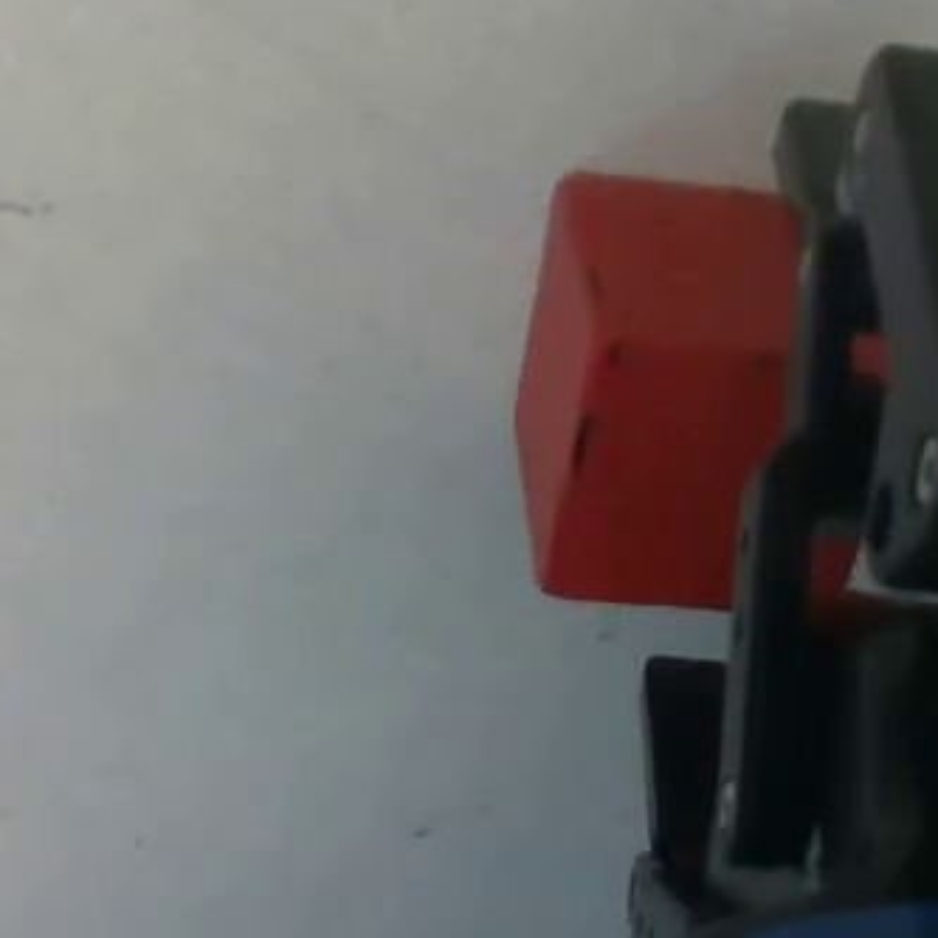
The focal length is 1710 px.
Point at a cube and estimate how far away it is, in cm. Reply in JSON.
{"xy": [638, 398], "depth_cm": 23.7}
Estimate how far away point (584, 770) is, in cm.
35.9
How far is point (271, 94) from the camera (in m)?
0.256
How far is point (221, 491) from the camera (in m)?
0.303
